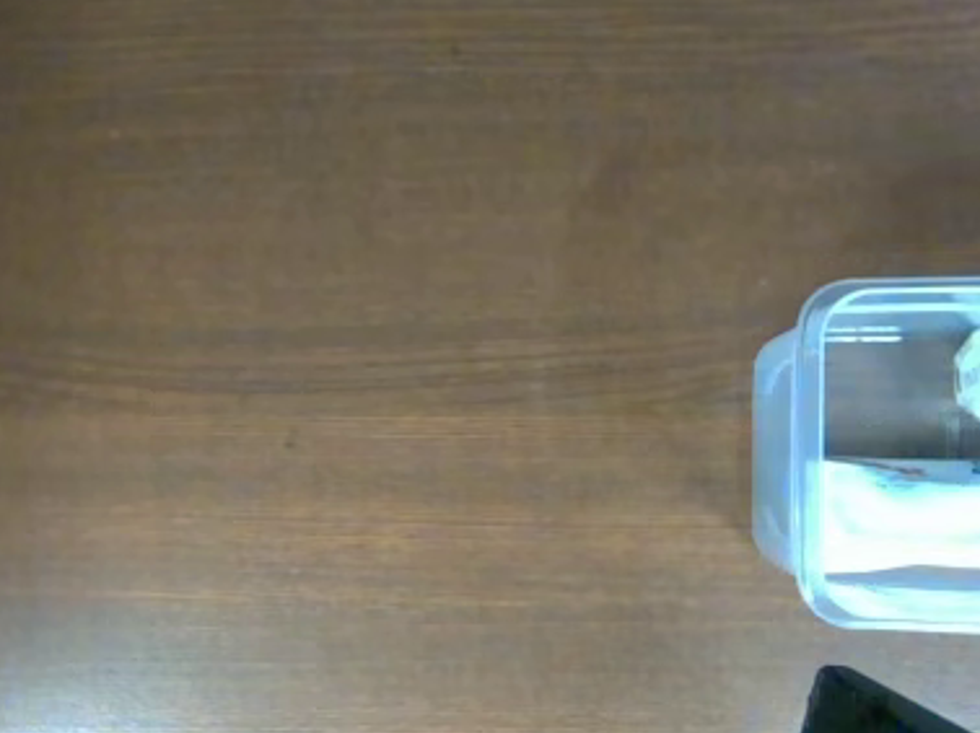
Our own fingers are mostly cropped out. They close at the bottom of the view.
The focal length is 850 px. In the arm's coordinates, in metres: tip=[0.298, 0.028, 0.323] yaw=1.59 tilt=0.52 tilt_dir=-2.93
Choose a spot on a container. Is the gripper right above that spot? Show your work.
Container: at (856, 376)
Where the gripper would land: (472, 523)
Error right in the picture ≈ 0.188 m
Error up in the picture ≈ 0.074 m
Picture right, in the arm's axes = (cos(yaw), sin(yaw)) = (cos(1.59), sin(1.59)) = (-0.019, 1.000)
Picture up, in the arm's axes = (-sin(yaw), cos(yaw)) = (-1.000, -0.019)
Move = error right × picture right + error up × picture up = 0.188 × (-0.019, 1.000) + 0.074 × (-1.000, -0.019) = (-0.078, 0.187) m
Goal = tip + move = (0.298, 0.028) + (-0.078, 0.187) = (0.220, 0.215) m
Distance to move = √((-0.078)² + 0.187²) = 0.203 m
Lined up (within 0.02 m)? 0.203 ≥ 0.02, so no
